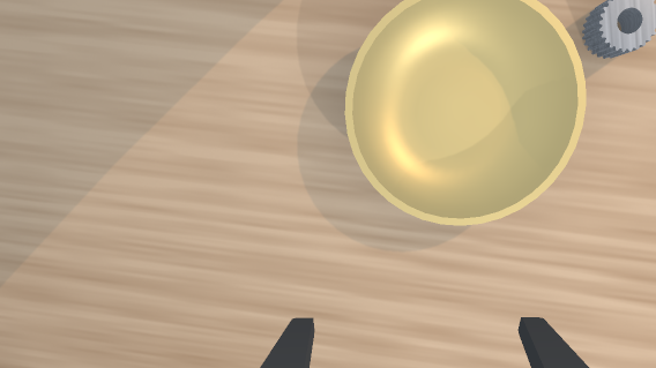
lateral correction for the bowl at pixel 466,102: Right.
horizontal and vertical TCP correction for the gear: Right 0.090 meters; up 0.054 meters.
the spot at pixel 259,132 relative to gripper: Left 0.062 meters; up 0.007 meters; forward 0.114 meters.
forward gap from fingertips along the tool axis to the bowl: 0.109 meters.
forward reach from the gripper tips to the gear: 0.112 meters.
